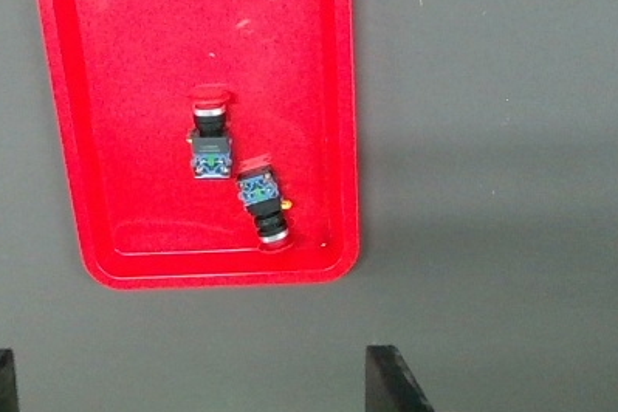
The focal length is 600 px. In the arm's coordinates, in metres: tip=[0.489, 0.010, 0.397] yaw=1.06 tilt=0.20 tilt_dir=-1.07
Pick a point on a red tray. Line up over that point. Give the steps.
Red tray: at (158, 10)
Going straight down, the gripper lands at: (266, 116)
Error right in the picture ≈ -0.094 m
Error up in the picture ≈ 0.096 m
Picture right, in the arm's axes = (cos(yaw), sin(yaw)) = (cos(1.06), sin(1.06)) = (0.489, 0.872)
Picture up, in the arm's axes = (-sin(yaw), cos(yaw)) = (-0.872, 0.489)
Move = error right × picture right + error up × picture up = -0.094 × (0.489, 0.872) + 0.096 × (-0.872, 0.489) = (-0.130, -0.035) m
Goal = tip + move = (0.489, 0.010) + (-0.130, -0.035) = (0.359, -0.025) m
Length of the move = √((-0.130)² + (-0.035)²) = 0.135 m
Lined up to begin with (within 0.02 m)? 0.135 ≥ 0.02, so no
